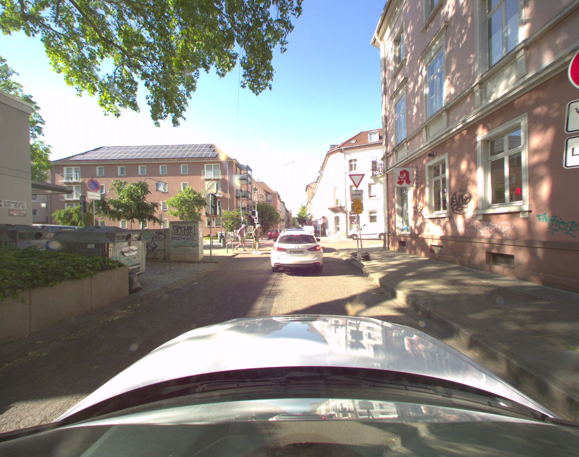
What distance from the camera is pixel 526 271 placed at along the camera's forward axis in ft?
15.5

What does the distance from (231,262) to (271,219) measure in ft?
115

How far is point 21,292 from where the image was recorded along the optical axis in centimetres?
341

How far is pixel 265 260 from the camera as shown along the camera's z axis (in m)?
10.8

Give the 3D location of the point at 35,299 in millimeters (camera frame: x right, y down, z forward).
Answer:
(-3818, 1052, 3559)

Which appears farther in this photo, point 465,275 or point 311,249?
point 311,249

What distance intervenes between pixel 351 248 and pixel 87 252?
13.6 meters

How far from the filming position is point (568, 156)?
227cm

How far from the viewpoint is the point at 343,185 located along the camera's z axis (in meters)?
30.9

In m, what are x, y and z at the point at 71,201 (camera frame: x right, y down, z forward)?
(-34.03, -4.09, 36.76)

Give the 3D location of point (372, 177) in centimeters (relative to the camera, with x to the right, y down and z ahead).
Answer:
(498, -302, 1339)

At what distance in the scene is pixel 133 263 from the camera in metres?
6.57

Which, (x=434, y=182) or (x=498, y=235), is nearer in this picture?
(x=498, y=235)

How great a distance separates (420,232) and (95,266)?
10322mm

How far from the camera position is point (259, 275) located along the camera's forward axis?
25.2 feet

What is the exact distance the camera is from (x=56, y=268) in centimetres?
405

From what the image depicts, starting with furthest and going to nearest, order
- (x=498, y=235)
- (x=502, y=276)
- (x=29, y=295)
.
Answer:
1. (x=498, y=235)
2. (x=502, y=276)
3. (x=29, y=295)

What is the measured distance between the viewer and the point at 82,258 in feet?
15.5

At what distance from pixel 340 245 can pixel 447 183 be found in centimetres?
1070

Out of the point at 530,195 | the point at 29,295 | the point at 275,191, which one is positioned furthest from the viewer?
the point at 275,191

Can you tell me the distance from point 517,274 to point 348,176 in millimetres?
7702

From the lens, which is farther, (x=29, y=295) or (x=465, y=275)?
(x=465, y=275)

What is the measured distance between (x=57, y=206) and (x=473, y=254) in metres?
51.7
